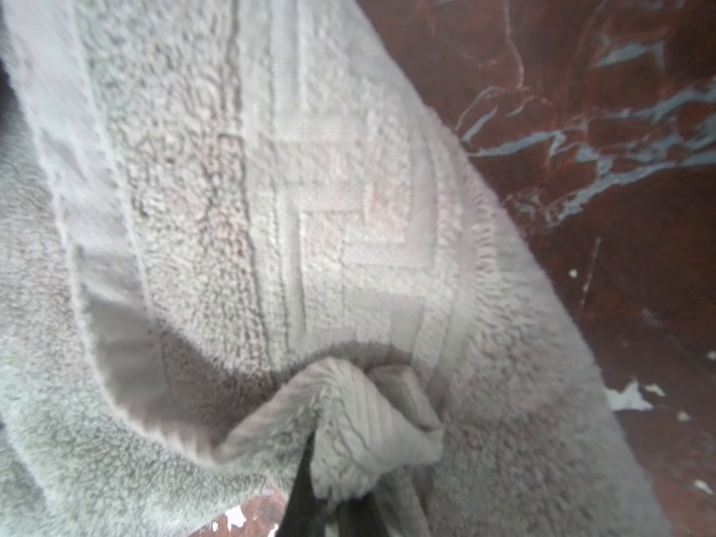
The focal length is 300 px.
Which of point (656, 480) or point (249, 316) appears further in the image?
point (656, 480)

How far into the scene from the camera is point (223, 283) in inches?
2.43

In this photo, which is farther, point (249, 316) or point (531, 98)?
point (531, 98)

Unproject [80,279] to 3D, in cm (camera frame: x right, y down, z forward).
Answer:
(-5.9, 0.2, 5.8)

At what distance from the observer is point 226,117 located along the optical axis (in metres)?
0.05

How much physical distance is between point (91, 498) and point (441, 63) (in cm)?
15.7

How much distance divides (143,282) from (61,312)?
31mm

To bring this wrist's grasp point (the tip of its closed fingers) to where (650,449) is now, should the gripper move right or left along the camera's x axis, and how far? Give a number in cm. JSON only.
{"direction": "right", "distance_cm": 9.6}

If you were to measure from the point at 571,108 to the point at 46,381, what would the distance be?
0.16 metres

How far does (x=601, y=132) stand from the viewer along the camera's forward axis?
95 mm

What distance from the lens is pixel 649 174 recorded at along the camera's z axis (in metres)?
0.09

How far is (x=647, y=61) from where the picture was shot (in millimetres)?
93

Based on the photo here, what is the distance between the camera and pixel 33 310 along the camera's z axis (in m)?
0.07

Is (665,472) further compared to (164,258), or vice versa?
(665,472)

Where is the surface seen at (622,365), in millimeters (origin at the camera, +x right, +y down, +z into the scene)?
(77, 27, 98)

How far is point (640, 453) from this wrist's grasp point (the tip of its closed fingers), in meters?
0.09

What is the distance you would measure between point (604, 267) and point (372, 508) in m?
0.09

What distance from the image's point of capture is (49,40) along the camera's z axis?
0.157 feet

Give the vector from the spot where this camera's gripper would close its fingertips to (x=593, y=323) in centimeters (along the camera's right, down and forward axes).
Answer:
(8.0, -3.5, 0.5)

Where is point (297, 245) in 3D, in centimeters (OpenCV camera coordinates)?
(-1.3, -0.4, 6.0)

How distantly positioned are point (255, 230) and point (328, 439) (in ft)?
0.15

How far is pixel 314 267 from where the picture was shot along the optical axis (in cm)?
6.2

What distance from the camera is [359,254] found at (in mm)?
62
